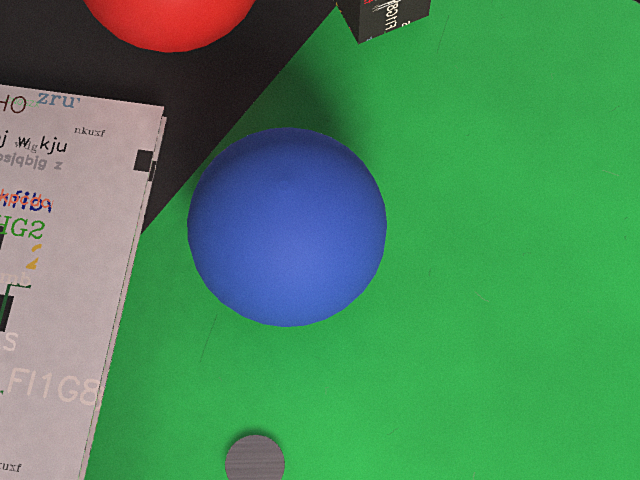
- The spot at 437,467 is how far from the ball at 287,227 in cm?
- The estimated distance from the spot at 437,467 to the ball at 287,227 is 10.2 cm.
- What's the depth to the spot at 280,121 in cm?
- From the look of it, the spot at 280,121 is 43.5 cm from the camera.
- Looking at this photo, what's the depth of the ball at 287,227 in cm?
- The distance from the camera to the ball at 287,227 is 34.9 cm.
- Please report the distance between the lens and the spot at 437,467. In cm, please.
- From the look of it, the spot at 437,467 is 38.6 cm from the camera.
- does the spot at 100,49 exceed 80 cm in distance from the camera
True or false?
- False.
- Tell me if the spot at 269,238 is beyond 10 cm from the camera. True or false?
- True.
- how far away is the spot at 192,31 from the camera in this shot
In cm, please.
- The spot at 192,31 sits 41.0 cm from the camera.
